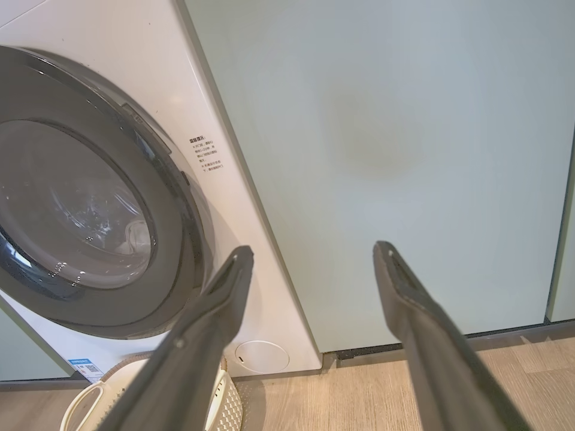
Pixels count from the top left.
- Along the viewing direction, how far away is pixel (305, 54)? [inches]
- Depth: 12.6 in.
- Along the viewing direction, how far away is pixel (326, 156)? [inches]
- Depth: 14.7 in.
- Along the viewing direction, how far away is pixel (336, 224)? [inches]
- Depth: 16.6 in.
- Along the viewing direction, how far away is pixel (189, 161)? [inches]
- Depth: 15.8 in.
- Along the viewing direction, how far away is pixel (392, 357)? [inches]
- Depth: 23.6 in.
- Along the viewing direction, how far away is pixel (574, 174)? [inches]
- Depth: 13.5 in.
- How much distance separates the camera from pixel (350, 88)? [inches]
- It's roughly 13.0 in from the lens.
